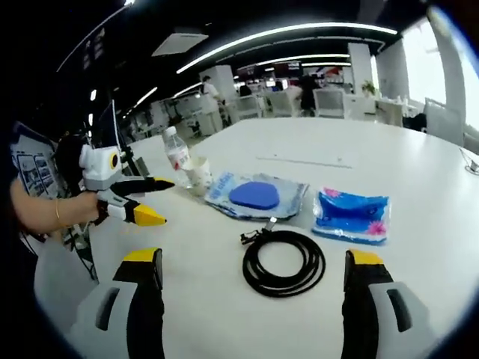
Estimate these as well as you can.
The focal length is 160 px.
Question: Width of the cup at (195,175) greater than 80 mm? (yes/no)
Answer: No

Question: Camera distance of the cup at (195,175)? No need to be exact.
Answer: Approx. 345 mm

